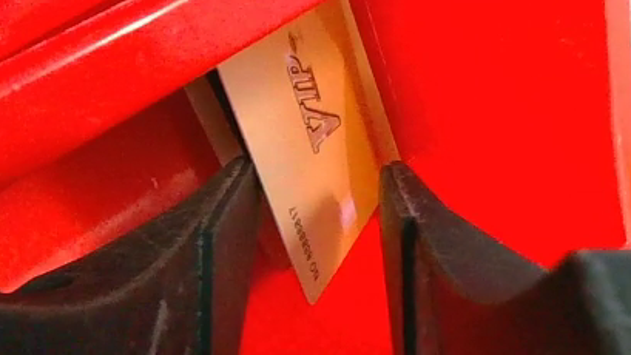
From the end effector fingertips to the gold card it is 2.2cm.
